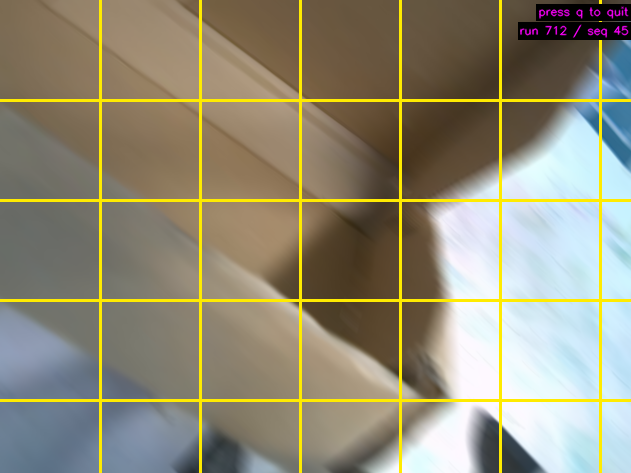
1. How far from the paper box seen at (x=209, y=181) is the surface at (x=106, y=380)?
0.096 m
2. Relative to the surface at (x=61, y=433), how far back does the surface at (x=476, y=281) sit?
0.107 m
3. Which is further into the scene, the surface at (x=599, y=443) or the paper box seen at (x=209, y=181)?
the surface at (x=599, y=443)
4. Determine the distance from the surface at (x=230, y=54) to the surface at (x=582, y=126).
0.567 m
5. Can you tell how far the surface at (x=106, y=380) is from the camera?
0.151 m
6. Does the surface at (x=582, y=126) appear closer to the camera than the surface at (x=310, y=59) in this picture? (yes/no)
no
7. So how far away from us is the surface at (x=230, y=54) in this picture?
0.186 m
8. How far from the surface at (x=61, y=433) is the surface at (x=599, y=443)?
0.333 m
